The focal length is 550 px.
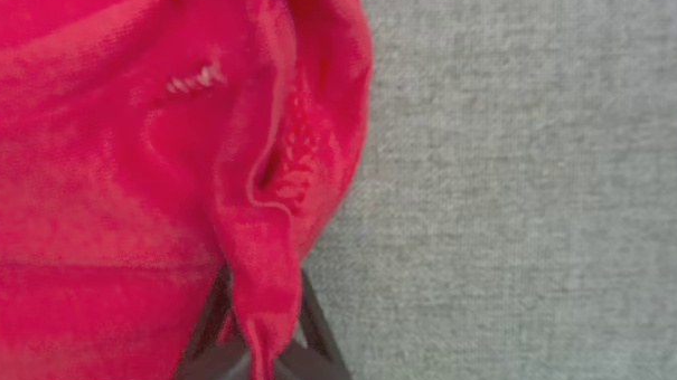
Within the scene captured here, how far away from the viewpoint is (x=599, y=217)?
100 millimetres

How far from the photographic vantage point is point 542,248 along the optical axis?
0.10 metres

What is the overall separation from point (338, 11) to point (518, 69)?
31mm

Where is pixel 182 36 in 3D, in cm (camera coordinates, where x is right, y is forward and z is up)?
(-2.5, 8.6, 2.4)

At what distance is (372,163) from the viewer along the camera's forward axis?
0.309ft

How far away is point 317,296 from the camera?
96 mm

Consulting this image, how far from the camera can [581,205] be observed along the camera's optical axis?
0.325ft

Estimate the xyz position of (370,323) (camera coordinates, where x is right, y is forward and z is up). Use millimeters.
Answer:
(5, 98, -24)

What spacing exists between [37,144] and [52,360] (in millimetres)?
41

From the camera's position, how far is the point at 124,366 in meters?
0.10

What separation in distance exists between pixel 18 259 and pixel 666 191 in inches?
4.35

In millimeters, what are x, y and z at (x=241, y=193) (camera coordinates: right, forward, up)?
(-16, 88, -1)

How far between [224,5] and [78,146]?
33mm

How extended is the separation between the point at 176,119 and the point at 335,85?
26 millimetres

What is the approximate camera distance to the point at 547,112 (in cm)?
9.6

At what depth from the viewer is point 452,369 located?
0.10 m

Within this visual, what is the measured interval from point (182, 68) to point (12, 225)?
0.132ft

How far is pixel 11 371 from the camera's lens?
0.303 ft
